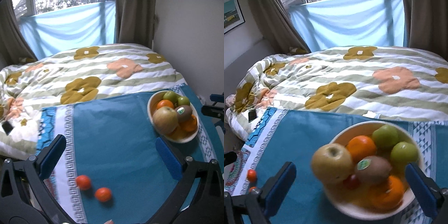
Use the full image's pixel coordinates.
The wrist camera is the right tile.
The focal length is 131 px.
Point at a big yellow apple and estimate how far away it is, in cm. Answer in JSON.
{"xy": [332, 164], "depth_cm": 19.2}
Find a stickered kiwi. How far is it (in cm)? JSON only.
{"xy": [373, 169], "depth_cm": 18.5}
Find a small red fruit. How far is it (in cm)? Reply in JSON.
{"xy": [351, 182], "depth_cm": 22.2}
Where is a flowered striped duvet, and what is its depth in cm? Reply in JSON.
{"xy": [370, 81], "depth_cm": 72.3}
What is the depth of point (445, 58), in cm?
91.2
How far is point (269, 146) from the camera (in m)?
0.347
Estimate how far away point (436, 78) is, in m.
0.650
